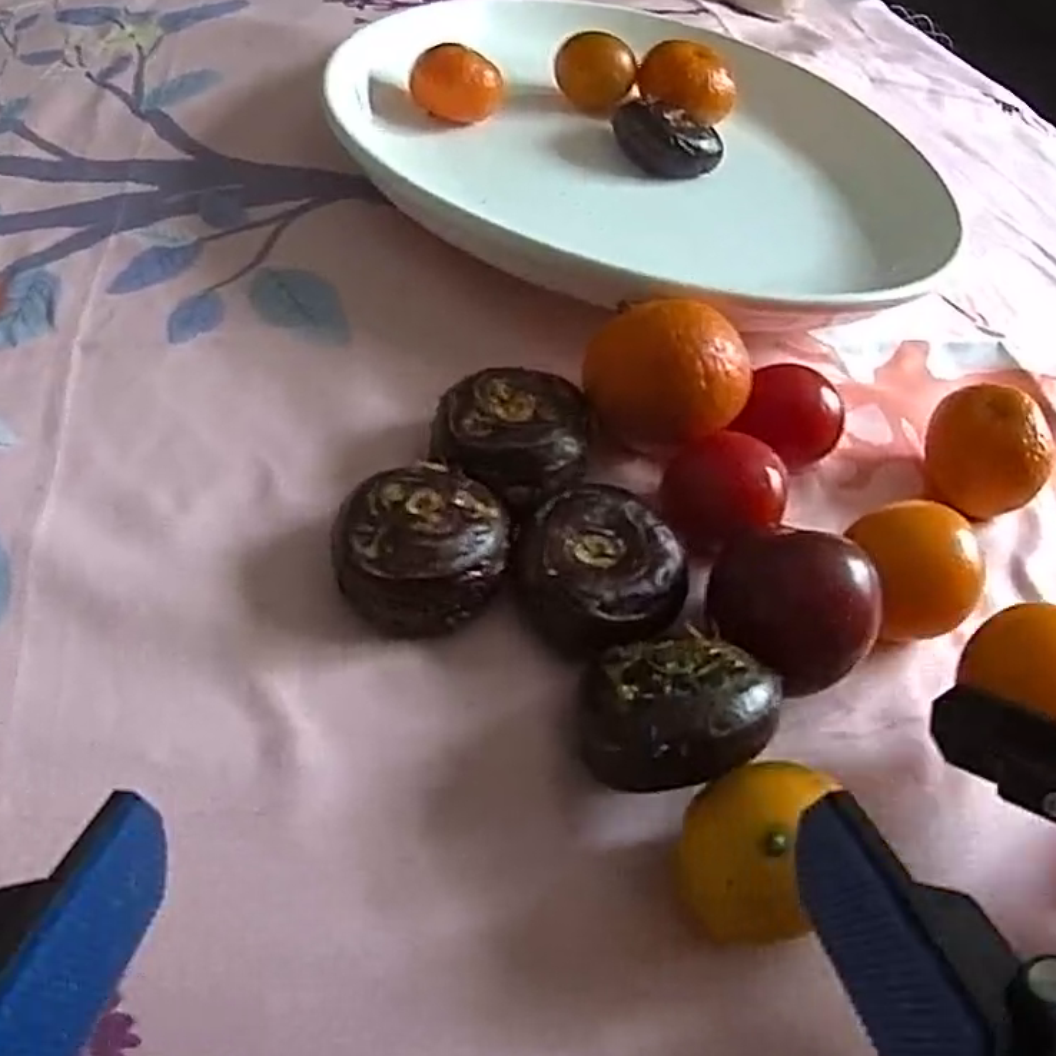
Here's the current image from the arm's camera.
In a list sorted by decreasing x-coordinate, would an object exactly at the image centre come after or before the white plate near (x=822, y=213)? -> after
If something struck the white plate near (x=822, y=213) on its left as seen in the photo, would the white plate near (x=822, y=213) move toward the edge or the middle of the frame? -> the edge
